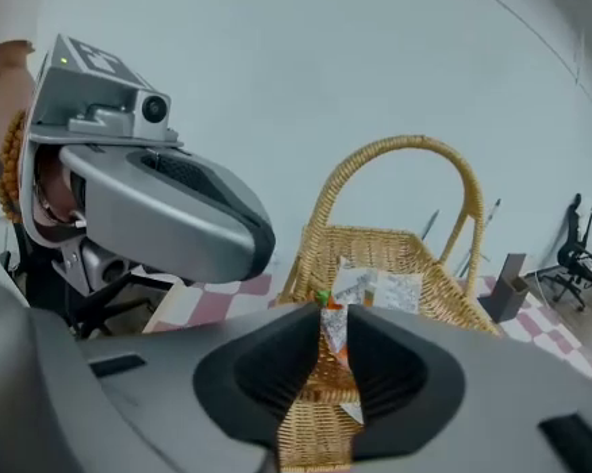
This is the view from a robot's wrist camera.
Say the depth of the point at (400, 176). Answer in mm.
~888 millimeters

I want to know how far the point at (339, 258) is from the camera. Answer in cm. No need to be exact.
~25 centimeters

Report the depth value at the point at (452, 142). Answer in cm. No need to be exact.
~77 centimeters

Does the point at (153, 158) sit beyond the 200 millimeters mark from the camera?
no

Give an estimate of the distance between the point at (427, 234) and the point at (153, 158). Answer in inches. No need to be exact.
~51 inches

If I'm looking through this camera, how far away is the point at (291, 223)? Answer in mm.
~1044 millimeters

